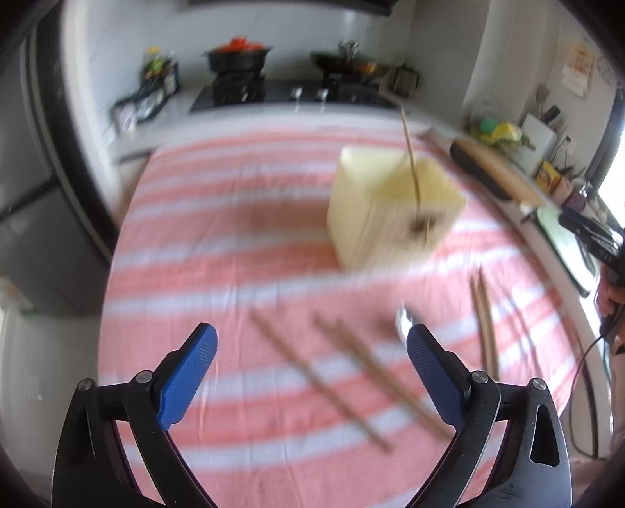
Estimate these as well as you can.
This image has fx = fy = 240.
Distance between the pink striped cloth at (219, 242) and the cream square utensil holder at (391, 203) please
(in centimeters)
Estimated: 24.1 cm.
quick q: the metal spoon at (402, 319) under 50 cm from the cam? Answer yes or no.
Yes.
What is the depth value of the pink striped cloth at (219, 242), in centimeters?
33.5 cm from the camera.
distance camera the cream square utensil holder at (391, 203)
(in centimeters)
It's 23.4 cm away.
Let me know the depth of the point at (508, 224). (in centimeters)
Close to 47.2 cm.
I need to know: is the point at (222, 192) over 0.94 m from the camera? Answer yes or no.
No.
